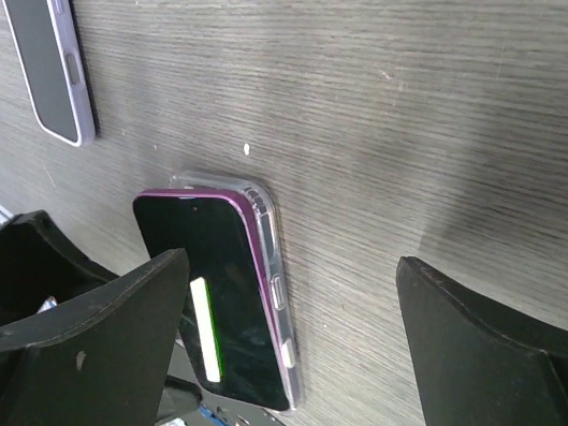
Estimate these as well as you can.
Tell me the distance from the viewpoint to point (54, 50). Around 26.3cm.
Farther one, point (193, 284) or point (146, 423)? Point (193, 284).
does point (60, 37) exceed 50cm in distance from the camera No.
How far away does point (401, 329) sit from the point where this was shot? Around 17.9cm.
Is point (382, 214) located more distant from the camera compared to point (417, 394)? No.
